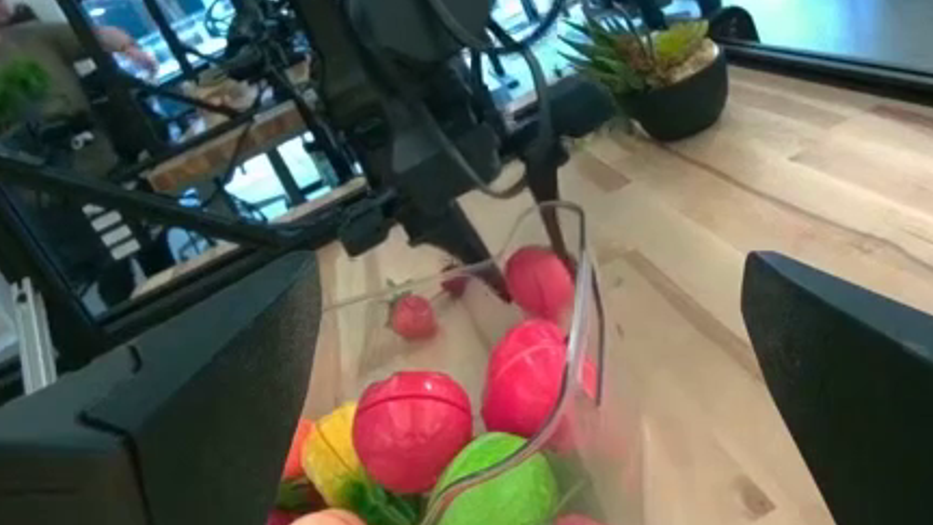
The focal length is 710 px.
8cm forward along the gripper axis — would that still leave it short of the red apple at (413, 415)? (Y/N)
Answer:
Y
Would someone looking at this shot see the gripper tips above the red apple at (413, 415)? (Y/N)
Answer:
Y
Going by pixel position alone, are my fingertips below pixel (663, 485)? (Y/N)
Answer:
N
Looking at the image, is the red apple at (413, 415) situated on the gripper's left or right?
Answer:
left
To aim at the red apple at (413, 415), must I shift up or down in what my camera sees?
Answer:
down
